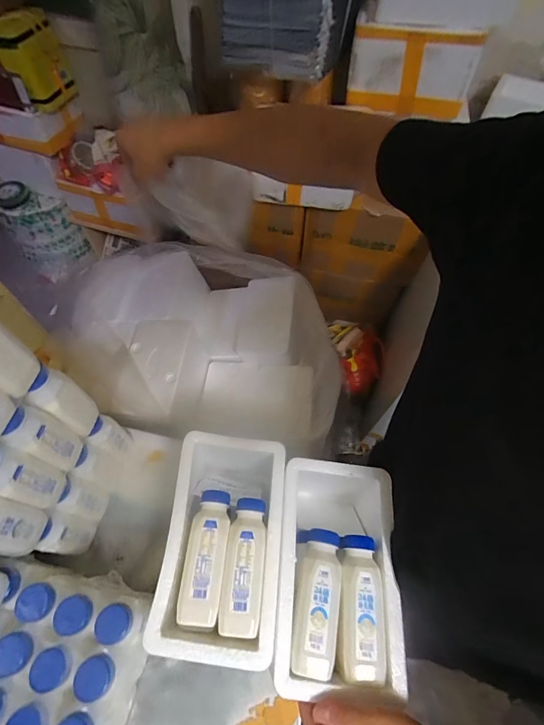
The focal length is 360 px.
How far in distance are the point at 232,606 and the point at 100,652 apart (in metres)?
0.160

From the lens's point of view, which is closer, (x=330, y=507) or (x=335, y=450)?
(x=330, y=507)

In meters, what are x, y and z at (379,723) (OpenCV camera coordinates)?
(0.105, 0.352, 0.349)

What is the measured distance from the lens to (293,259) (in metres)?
1.174

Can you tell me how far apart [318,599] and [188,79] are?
137.0 cm

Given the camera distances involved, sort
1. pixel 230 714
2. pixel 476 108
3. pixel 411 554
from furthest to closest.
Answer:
pixel 476 108 → pixel 230 714 → pixel 411 554

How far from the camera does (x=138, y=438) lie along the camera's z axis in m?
0.669

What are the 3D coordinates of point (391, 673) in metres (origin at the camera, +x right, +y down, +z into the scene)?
(0.133, 0.347, 0.399)

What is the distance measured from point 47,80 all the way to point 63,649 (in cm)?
141.2

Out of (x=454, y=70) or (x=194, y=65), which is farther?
(x=194, y=65)

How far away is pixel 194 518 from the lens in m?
0.473

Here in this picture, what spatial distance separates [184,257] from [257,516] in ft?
2.614

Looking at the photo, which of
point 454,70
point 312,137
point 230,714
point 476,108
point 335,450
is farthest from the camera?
point 335,450

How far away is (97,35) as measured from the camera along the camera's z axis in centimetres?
100.3

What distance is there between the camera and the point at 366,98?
2.813 ft

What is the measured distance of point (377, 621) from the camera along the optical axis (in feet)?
1.385

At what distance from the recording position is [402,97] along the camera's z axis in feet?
2.801

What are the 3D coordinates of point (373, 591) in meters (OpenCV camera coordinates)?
(0.123, 0.277, 0.433)

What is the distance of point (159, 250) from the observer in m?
1.043

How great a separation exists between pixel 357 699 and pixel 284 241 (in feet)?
3.415

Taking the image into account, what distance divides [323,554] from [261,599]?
0.302 feet

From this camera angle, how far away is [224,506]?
48.6 centimetres

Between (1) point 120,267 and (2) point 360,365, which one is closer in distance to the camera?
(1) point 120,267
